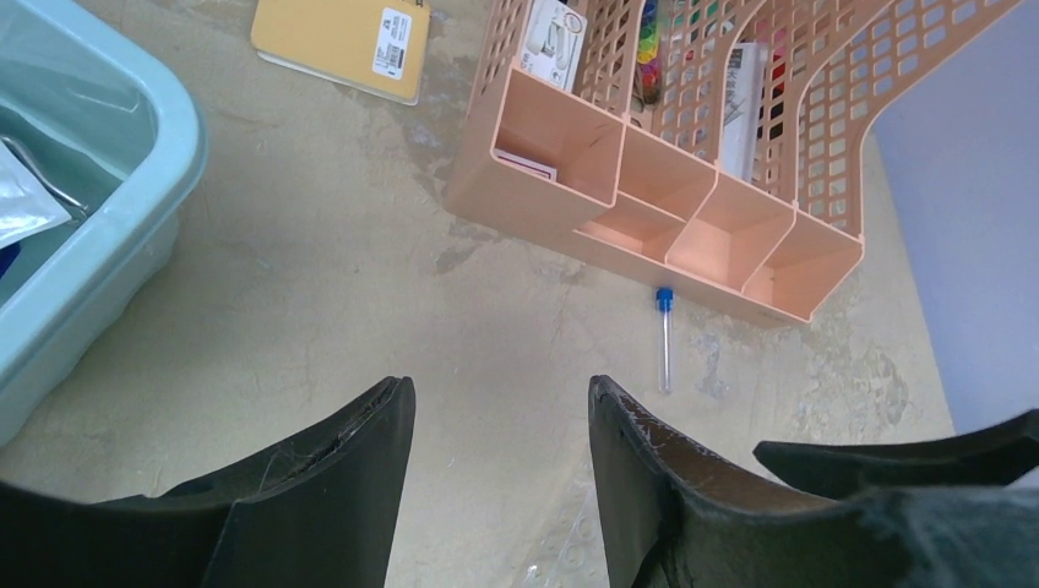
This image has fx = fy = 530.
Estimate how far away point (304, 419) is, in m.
0.30
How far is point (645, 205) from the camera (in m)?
0.37
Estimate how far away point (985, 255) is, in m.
0.56
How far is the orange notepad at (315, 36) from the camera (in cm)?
32.8
